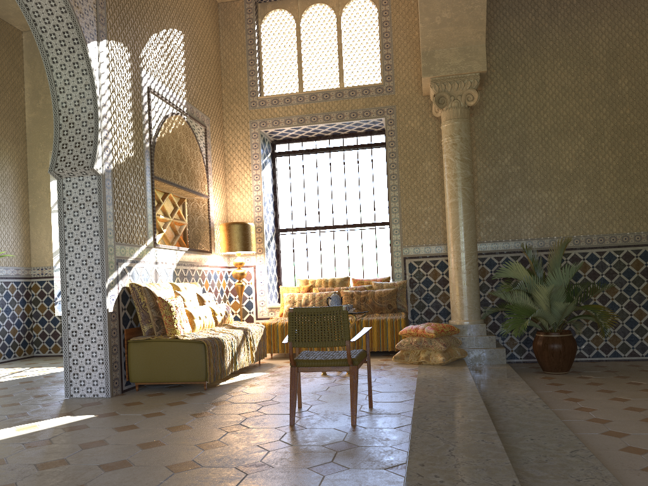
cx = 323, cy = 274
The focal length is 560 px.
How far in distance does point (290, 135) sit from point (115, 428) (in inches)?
345

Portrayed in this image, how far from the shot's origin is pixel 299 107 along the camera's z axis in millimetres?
12447

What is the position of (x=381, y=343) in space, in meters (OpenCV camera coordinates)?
(1.11, 1.32, 10.72)

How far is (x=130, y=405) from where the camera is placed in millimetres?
7142

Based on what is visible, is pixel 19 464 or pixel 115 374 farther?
pixel 115 374

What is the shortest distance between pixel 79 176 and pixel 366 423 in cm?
529

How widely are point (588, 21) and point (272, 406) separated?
33.2 ft

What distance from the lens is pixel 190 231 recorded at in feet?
36.9

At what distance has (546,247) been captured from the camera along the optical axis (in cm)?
1145

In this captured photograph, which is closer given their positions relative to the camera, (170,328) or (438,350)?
(170,328)

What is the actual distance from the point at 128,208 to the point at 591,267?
29.1 ft

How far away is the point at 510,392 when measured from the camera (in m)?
7.78

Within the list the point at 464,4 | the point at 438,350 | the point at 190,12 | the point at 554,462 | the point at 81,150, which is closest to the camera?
the point at 554,462

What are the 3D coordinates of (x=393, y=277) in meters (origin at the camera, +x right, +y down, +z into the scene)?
(1.49, 0.07, 12.02)

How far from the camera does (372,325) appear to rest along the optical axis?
1076 cm

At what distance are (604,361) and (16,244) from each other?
13.2 metres

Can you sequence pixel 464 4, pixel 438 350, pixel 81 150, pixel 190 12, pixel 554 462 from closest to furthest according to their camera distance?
pixel 554 462, pixel 81 150, pixel 438 350, pixel 464 4, pixel 190 12

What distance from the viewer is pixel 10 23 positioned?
523 inches

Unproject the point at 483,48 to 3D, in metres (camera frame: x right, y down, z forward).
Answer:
(3.03, -4.29, 10.65)

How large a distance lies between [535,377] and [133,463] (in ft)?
24.3

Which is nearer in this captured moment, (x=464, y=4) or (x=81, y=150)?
(x=81, y=150)

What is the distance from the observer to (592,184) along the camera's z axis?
11309 mm

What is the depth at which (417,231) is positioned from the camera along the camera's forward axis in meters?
11.9
